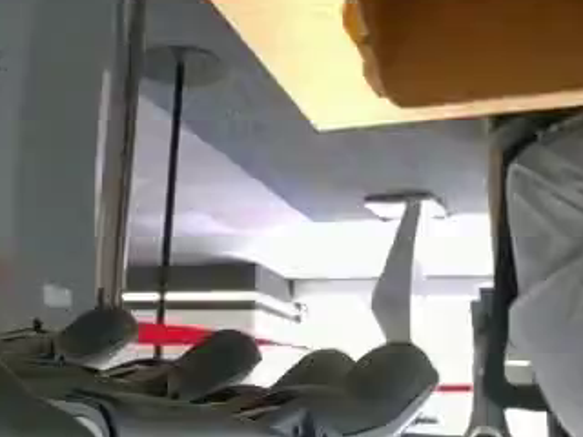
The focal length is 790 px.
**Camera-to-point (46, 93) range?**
around 120.9 centimetres

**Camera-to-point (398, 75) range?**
around 32.2 centimetres

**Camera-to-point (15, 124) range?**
around 115.7 centimetres

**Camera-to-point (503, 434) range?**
around 193.7 centimetres

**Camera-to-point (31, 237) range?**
around 114.2 centimetres

